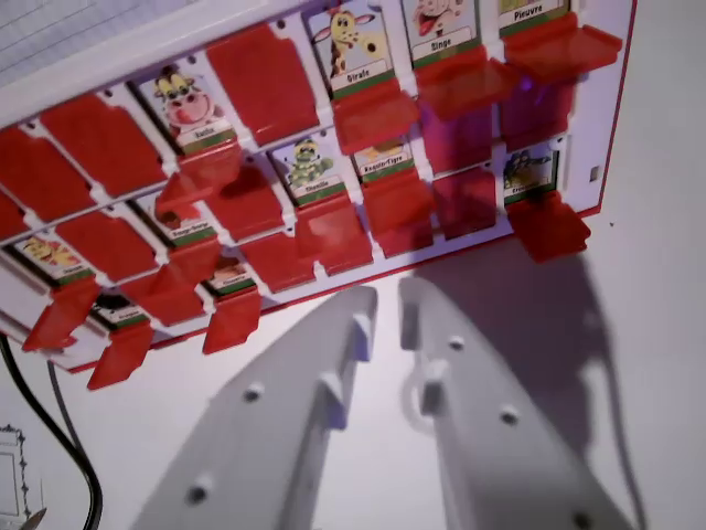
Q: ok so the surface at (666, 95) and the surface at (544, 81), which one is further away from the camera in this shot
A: the surface at (666, 95)
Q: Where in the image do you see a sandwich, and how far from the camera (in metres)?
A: This image doesn't seem to have a sandwich in it.
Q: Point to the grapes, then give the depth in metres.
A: I can't find the grapes in this picture.
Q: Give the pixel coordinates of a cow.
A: (182, 106)
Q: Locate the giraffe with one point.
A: (351, 42)
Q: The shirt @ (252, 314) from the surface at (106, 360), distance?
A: I don't see any shirt in this image.
